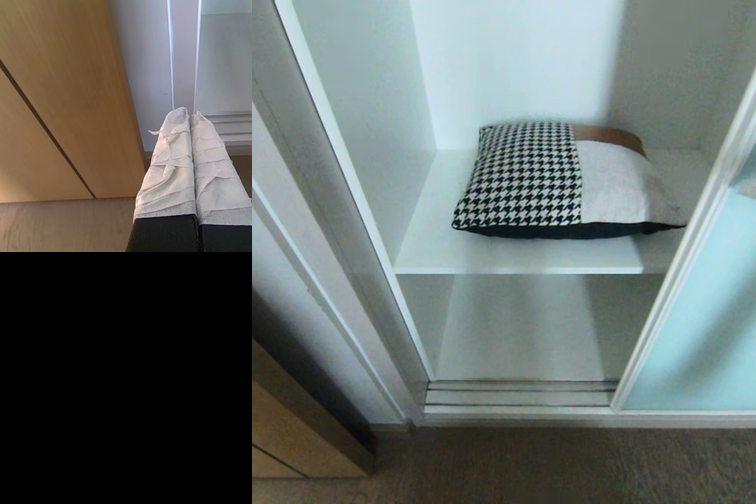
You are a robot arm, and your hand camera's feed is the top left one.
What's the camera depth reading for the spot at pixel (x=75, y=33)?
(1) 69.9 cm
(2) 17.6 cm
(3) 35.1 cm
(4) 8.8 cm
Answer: 3
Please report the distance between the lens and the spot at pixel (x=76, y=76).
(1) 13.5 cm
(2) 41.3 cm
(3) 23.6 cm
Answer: 2
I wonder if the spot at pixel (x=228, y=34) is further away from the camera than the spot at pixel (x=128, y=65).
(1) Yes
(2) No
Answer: 1
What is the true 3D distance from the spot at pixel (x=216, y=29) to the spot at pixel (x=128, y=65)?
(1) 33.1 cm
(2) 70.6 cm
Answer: 2
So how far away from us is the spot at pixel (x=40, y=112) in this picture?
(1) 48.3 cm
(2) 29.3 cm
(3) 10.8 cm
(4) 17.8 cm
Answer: 1
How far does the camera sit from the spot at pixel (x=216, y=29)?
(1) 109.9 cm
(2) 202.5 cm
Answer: 1
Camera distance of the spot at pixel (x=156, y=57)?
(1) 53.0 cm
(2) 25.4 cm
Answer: 1
